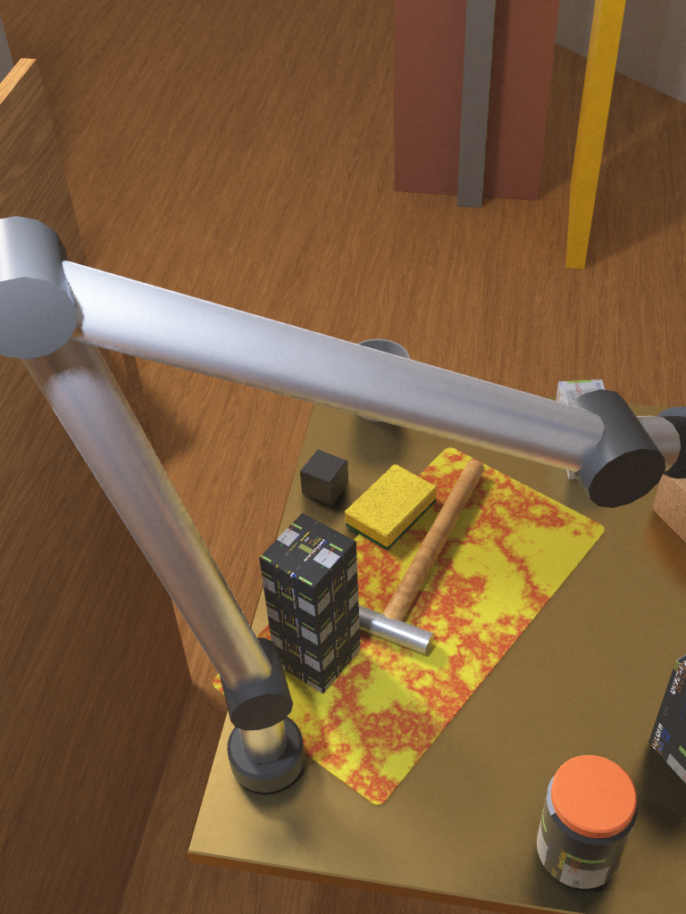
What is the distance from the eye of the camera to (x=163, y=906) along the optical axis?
78.91 inches

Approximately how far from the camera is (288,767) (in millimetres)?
1126

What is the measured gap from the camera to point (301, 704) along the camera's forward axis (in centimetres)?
121.6

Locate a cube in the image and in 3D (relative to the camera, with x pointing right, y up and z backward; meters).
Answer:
(324, 477), at (-0.024, -0.026, -1.399)

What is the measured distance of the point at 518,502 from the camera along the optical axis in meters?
1.41

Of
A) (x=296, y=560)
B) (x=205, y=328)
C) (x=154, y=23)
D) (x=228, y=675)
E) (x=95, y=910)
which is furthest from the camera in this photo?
(x=154, y=23)

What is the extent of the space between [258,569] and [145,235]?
1.47 metres

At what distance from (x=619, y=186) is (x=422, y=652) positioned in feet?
9.09

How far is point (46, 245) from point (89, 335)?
0.06m

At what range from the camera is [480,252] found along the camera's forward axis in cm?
339.7

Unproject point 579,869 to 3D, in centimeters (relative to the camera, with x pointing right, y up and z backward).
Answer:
(22.6, -39.5, -102.9)

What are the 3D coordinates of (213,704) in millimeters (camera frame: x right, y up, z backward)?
(-276, -529, -2298)

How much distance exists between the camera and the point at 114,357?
3103 mm

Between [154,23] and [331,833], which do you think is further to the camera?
[154,23]

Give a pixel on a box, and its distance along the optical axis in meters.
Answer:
[313, 601], 1.098 meters

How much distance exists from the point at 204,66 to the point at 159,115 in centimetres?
41.1

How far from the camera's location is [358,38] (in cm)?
446.3

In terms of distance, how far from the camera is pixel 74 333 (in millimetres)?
679

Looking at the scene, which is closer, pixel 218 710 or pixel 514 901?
pixel 514 901
